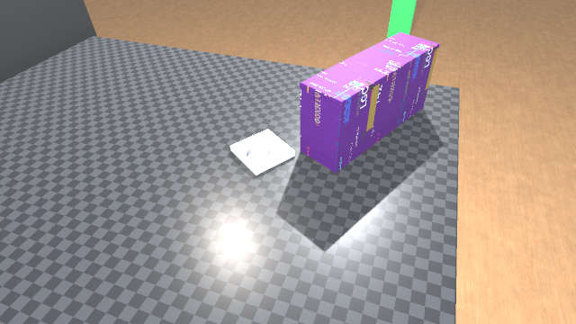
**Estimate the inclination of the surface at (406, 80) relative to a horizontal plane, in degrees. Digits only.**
90

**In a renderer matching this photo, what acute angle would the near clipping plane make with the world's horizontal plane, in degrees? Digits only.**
49

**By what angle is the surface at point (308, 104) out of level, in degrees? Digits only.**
90

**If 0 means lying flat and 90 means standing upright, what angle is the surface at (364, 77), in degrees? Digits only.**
0

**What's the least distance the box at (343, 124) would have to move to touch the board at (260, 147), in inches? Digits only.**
0.5

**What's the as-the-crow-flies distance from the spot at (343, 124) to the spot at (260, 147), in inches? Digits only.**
5.5

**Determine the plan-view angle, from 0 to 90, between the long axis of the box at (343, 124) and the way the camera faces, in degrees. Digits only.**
47

